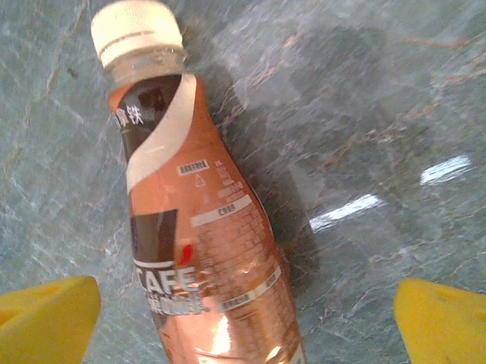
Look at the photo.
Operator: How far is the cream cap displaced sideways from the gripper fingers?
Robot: 42 mm left
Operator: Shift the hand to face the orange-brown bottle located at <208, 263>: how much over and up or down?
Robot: 13 mm left and 2 mm up
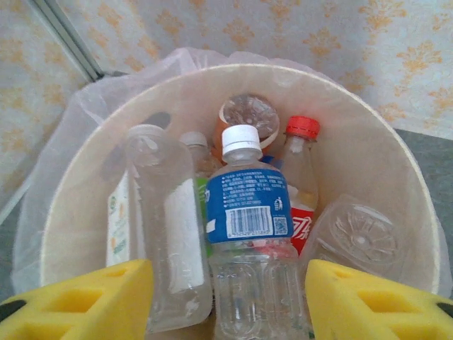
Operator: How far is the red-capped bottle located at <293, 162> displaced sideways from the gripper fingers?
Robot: 58 mm right
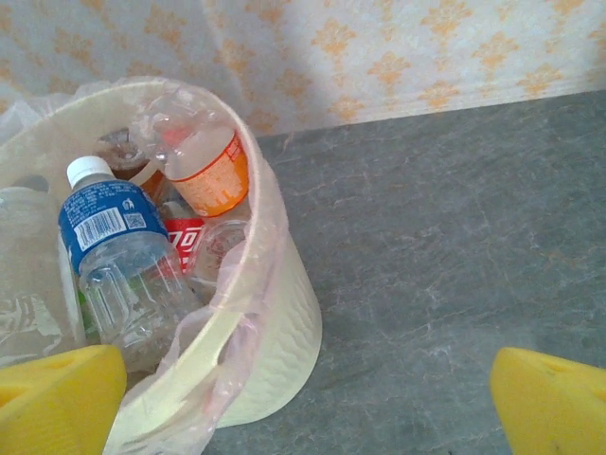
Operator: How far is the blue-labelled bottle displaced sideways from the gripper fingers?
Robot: 114 mm left
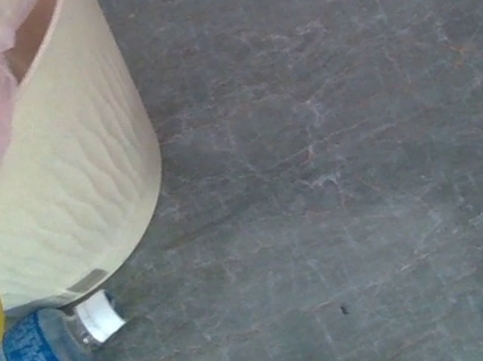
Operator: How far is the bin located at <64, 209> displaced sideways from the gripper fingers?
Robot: 105 mm left
